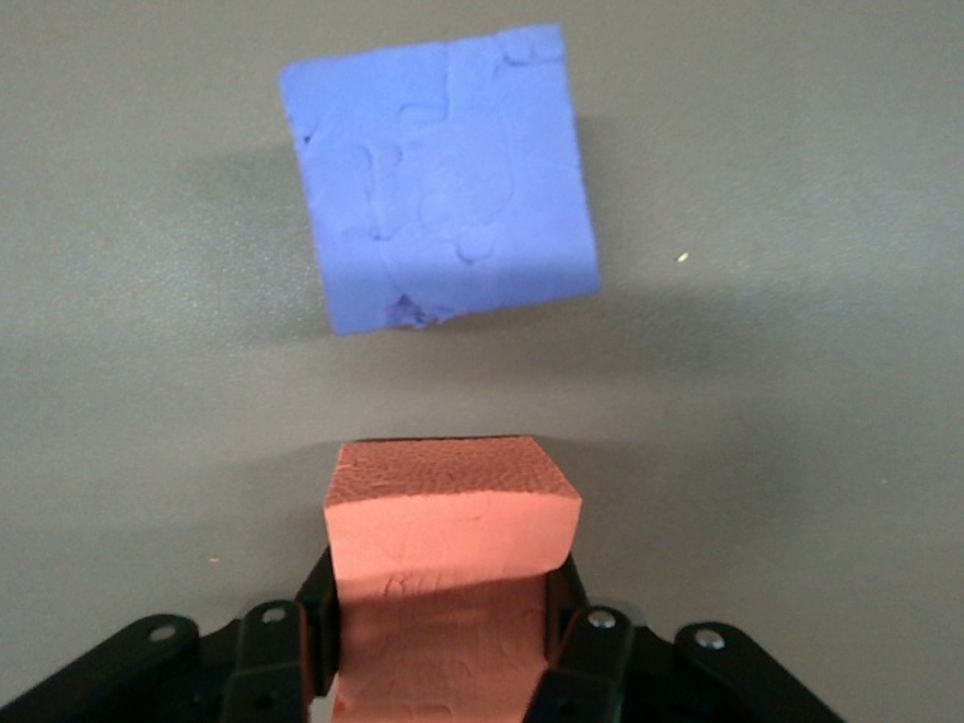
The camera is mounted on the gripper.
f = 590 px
Operator: camera to the purple-blue block at (440, 176) distance pls
No need to be exact.
Robot: 13 cm
Operator: Give me the width of the purple-blue block at (440, 176), please. No need to be exact.
Robot: 6 cm
Operator: How far from the purple-blue block at (440, 176) is the orange block at (452, 520)? No need to be exact.
Robot: 8 cm
